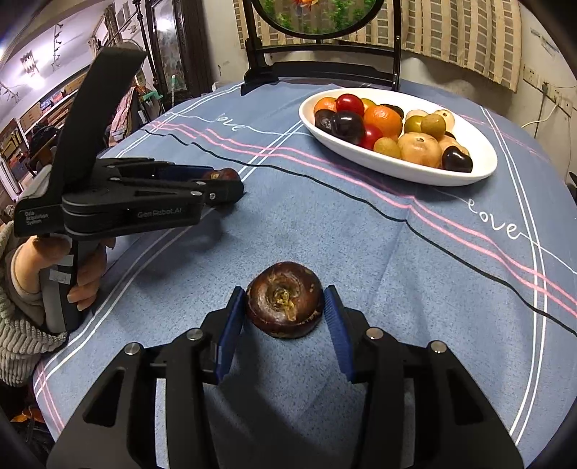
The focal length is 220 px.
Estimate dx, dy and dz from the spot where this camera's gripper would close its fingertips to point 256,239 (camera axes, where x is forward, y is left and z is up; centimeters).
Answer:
(2.9, 2.2, 3.4)

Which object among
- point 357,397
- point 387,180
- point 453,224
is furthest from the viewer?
point 387,180

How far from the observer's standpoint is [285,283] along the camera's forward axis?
0.367 feet

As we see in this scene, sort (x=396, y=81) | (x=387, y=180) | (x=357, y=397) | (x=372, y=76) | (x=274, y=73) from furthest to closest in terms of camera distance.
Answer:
(x=274, y=73) → (x=372, y=76) → (x=396, y=81) → (x=387, y=180) → (x=357, y=397)

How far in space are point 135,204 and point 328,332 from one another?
0.12 metres

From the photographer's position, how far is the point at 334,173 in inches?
7.75

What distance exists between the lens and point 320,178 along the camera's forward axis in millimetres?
194

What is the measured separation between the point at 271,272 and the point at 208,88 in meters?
1.70

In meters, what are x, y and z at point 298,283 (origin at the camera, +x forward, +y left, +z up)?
(0.111, -0.006, -0.025)

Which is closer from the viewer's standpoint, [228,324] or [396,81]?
[228,324]

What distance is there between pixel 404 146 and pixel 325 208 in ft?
0.32

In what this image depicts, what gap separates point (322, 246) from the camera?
147 millimetres

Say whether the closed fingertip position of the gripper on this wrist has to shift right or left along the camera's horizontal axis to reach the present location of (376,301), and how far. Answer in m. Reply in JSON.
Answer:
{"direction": "right", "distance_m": 0.051}

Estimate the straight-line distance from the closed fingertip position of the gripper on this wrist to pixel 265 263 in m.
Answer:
0.03

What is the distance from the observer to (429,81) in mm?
660

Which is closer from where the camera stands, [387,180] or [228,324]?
[228,324]

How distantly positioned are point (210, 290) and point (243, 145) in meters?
0.19

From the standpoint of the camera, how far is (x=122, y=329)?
0.12 meters

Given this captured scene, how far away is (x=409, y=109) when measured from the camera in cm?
26.9

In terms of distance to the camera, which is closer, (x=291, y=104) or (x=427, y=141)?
(x=427, y=141)

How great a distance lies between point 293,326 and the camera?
0.334 ft

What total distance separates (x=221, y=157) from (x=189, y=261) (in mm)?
144

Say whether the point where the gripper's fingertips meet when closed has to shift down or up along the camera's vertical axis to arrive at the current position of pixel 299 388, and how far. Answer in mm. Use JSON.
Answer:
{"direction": "down", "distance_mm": 39}

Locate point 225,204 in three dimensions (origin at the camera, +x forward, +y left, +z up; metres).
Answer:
(0.186, 0.052, 0.027)

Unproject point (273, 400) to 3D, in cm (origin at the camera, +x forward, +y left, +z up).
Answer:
(8.8, 0.6, -8.2)

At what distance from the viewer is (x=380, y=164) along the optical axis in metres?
0.16

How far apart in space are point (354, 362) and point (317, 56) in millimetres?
1286
